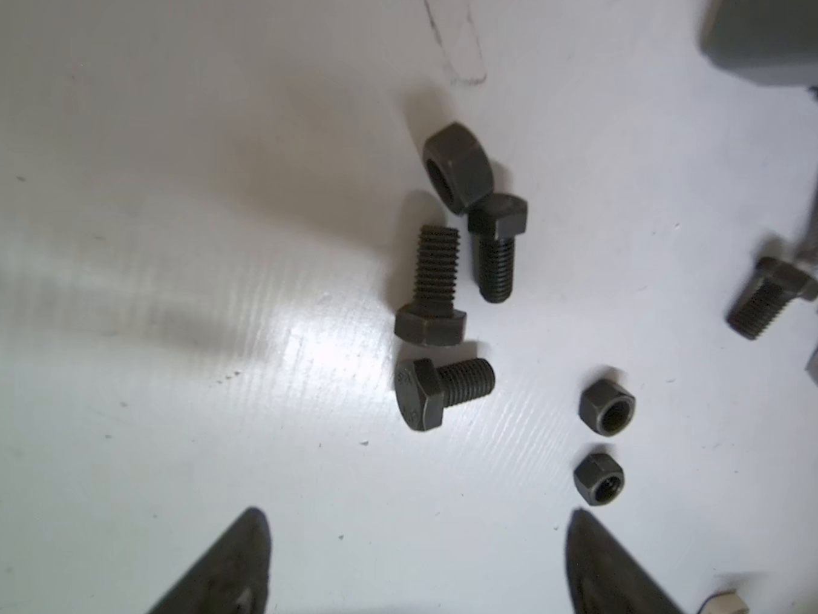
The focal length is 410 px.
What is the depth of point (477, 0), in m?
0.109
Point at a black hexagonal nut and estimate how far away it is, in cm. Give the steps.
Position in the image: (458, 169)
Opposite edges: (437, 132), (478, 201)
Span in the image = sqrt((478 - 437)^2 + (201 - 132)^2) = 80 px
Actual span ≈ 2.0 cm
Distance from the camera = focal length * actual span / span in the image = 410 * 2.0 / 80 = 10.2 cm
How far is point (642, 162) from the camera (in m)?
0.142
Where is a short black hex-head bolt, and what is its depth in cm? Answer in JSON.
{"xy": [777, 284], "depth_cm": 17.3}
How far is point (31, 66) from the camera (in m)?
0.088
